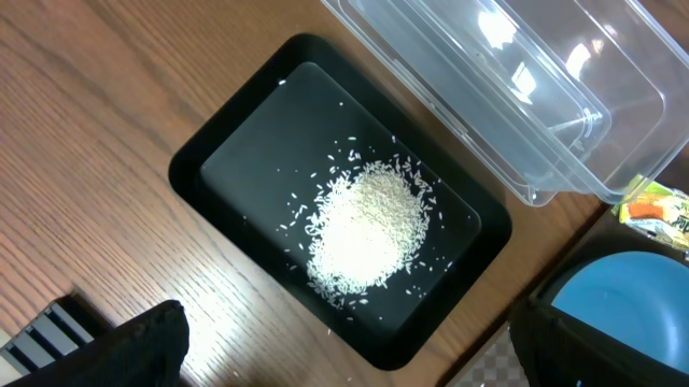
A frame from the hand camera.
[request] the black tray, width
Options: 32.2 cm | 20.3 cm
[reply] 20.3 cm
